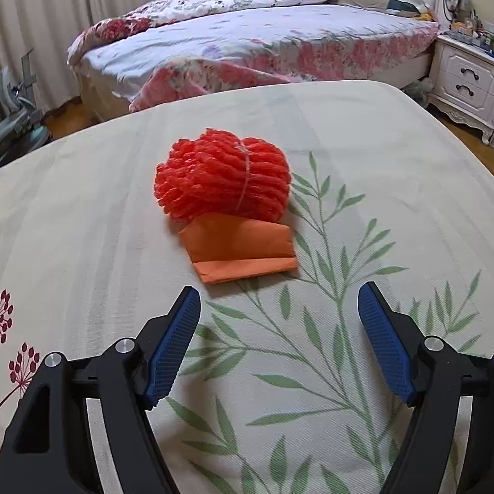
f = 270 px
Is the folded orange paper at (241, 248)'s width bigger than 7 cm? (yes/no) No
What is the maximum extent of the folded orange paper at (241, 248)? 56 mm
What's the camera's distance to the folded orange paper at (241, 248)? 139 mm
